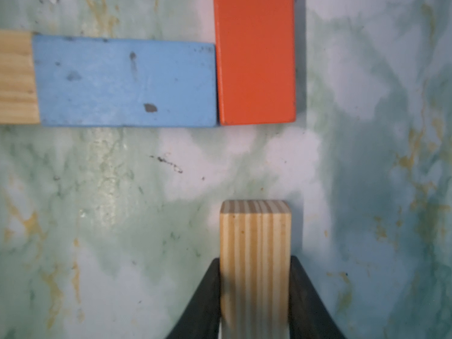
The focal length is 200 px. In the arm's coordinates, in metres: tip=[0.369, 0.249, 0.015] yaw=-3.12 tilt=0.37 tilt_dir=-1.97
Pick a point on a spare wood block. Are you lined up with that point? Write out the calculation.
Spare wood block: at (256, 228)
Where the gripper would land: (248, 269)
Offset right in the image ≈ 0.001 m
Offset up in the image ≈ 0.025 m
Image right, in the arm's axes = (cos(yaw), sin(yaw)) = (cos(-3.12), sin(-3.12)) = (-1.000, -0.022)
Image up, in the arm's axes = (-sin(yaw), cos(yaw)) = (0.022, -1.000)
Move = offset right · image right + offset up · image up = 0.001 · (-1.000, -0.022) + 0.025 · (0.022, -1.000) = (0.000, -0.025) m
Goal = tip + move = (0.369, 0.249) + (0.000, -0.025) = (0.369, 0.224) m
Distance to move = √(0.000² + (-0.025)²) = 0.025 m
Lined up (within 0.02 m)? 0.025 ≥ 0.02, so no
